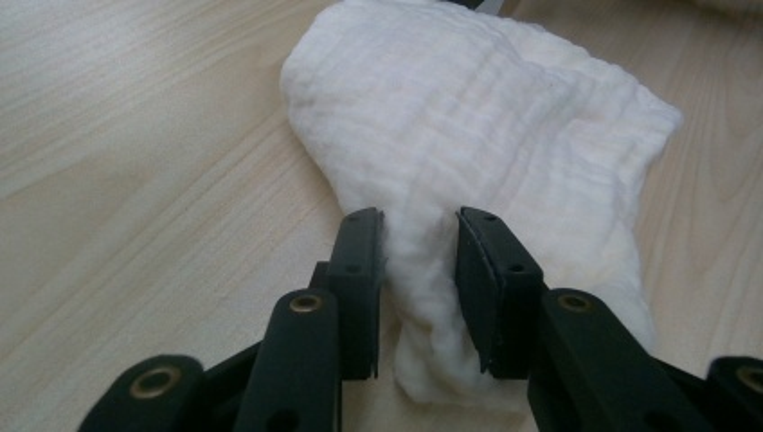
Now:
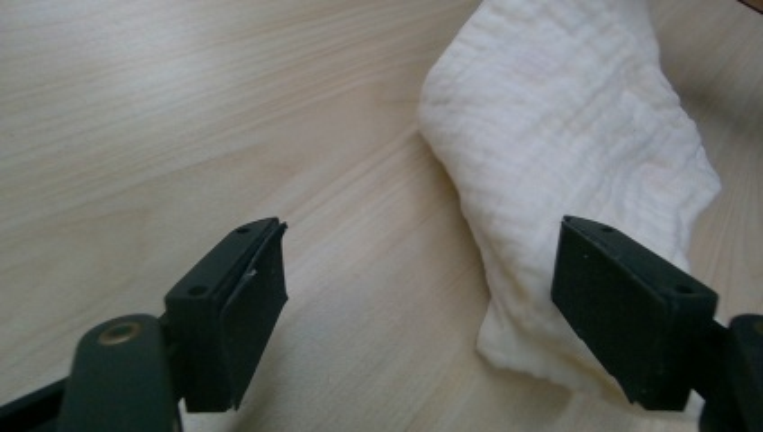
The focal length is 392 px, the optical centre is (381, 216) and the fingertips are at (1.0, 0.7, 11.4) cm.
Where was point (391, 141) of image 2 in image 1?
[268, 118]
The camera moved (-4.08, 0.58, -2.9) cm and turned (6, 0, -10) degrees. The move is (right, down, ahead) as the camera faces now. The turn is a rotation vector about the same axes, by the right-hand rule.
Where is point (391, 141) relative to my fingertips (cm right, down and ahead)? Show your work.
In image 1: (268, 118)
Lens distortion: small
With the camera's turn undone = (268, 118) rotated by (-6, 0, 10) degrees = (285, 143)
Parallax in x = 285 - 391 = -106 px
Pixels from centre = 285 - 381 = -96 px
Depth = (focal length * move right - pixels from centre * move ahead) / parallax = (392 * (-4.08) - (-96) * (-2.9)) / (-106) = (-1599.36 - 278.4) / (-106) = -1877.76 / (-106) = 17.7 cm
Right of the camera = (x - centre x) * depth / focal length = (391 - 381) * 17.7 / 392 = 0.5 cm
Down from the camera = (y - centre y) * depth / focal length = (141 - 216) * 17.7 / 392 = -3.4 cm
From the fingertips = (right, down, depth) - fingertips = (0.5, -3.4, 17.7) - (1.0, 0.7, 11.4) = (-0.5, -4.1, 6.3) cm
Between the fingers? no
